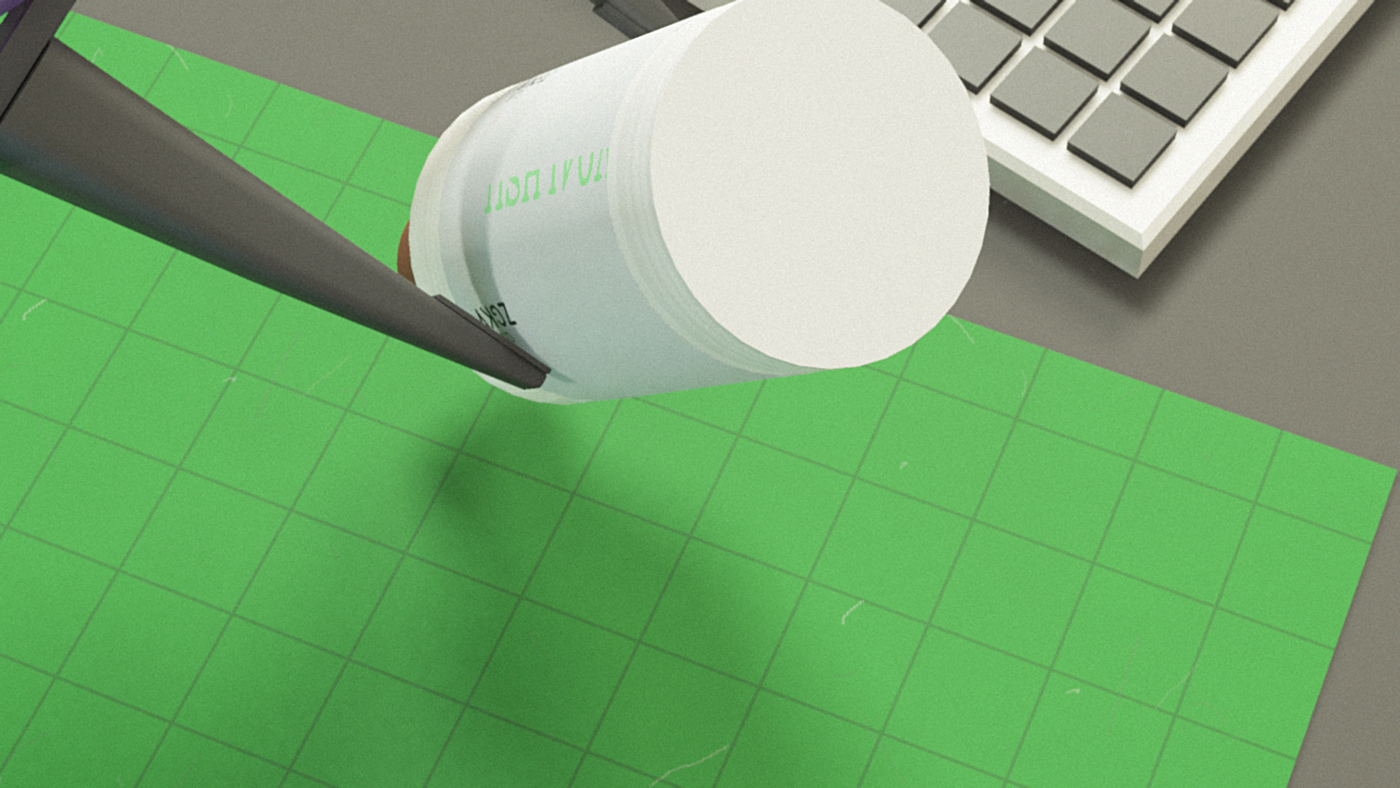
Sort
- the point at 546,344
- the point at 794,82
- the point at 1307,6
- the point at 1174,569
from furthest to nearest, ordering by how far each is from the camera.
the point at 1307,6 > the point at 1174,569 > the point at 546,344 > the point at 794,82

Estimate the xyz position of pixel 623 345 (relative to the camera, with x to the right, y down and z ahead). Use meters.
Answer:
(-0.012, -0.008, 0.482)

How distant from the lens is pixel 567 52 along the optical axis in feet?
2.12

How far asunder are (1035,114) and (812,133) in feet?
0.55

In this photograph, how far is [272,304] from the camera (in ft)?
2.01

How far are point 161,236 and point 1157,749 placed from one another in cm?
20.7

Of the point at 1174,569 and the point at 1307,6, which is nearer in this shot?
the point at 1174,569

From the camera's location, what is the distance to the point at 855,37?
46.3 centimetres

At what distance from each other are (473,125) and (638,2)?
0.04 metres

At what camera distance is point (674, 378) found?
0.49m

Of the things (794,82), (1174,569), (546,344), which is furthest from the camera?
(1174,569)

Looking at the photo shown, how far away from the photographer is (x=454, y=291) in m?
0.52

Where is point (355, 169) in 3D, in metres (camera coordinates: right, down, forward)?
(-0.071, -0.046, 0.631)

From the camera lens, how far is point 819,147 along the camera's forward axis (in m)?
0.46

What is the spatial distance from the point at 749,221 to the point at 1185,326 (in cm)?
18.2

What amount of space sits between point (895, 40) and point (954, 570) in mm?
146

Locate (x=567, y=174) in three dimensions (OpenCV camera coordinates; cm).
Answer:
(-2.1, -3.4, 47.3)

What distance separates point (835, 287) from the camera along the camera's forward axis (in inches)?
18.07

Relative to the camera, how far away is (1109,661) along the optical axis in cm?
57.2

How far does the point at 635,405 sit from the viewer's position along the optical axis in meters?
0.60

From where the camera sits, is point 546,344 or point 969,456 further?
point 969,456

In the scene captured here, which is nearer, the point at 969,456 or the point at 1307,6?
the point at 969,456

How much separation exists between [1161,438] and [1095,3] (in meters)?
0.10
